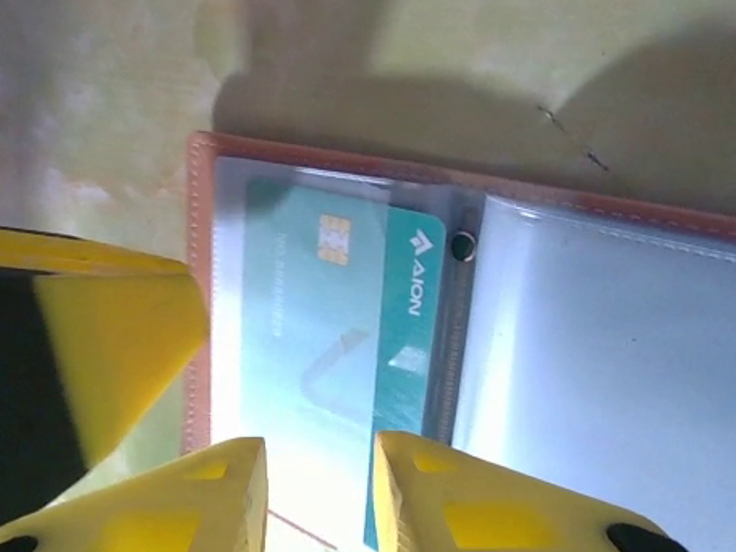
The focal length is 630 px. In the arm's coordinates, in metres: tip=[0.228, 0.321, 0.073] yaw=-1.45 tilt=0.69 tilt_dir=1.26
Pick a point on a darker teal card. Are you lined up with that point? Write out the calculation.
Darker teal card: pixel (408, 314)
Where the gripper would land, going straight down: (460, 358)
Error right in the image ~ -0.012 m
Error up in the image ~ 0.008 m
Image right, in the arm's axes = (cos(yaw), sin(yaw)) = (cos(-1.45), sin(-1.45)) = (0.121, -0.993)
Image up, in the arm's axes = (-sin(yaw), cos(yaw)) = (0.993, 0.121)
Move = error right * image right + error up * image up = -0.012 * (0.121, -0.993) + 0.008 * (0.993, 0.121) = (0.006, 0.013) m
New position = tip + move = (0.228, 0.321) + (0.006, 0.013) = (0.234, 0.334) m
Distance to move = sqrt(0.006**2 + 0.013**2) = 0.014 m
Lined up (within 0.02 m)? 0.014 < 0.02, so yes
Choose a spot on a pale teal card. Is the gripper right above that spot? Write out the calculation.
Pale teal card: pixel (311, 297)
Where the gripper would land, going straight down: (460, 358)
Error right in the image ~ -0.037 m
Error up in the image ~ 0.008 m
Image right, in the arm's axes = (cos(yaw), sin(yaw)) = (cos(-1.45), sin(-1.45)) = (0.121, -0.993)
Image up, in the arm's axes = (-sin(yaw), cos(yaw)) = (0.993, 0.121)
Move = error right * image right + error up * image up = -0.037 * (0.121, -0.993) + 0.008 * (0.993, 0.121) = (0.003, 0.038) m
New position = tip + move = (0.228, 0.321) + (0.003, 0.038) = (0.231, 0.359) m
Distance to move = sqrt(0.003**2 + 0.038**2) = 0.038 m
Lined up (within 0.02 m)? 0.038 >= 0.02, so no
